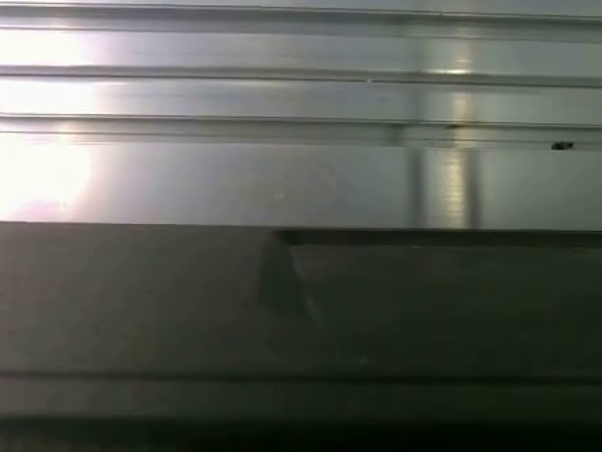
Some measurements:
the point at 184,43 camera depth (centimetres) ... 21
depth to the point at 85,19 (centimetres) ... 20
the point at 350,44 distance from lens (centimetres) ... 21
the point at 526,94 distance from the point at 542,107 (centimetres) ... 1
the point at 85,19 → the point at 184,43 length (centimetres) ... 4
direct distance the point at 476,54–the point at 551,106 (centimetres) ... 4
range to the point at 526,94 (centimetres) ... 23
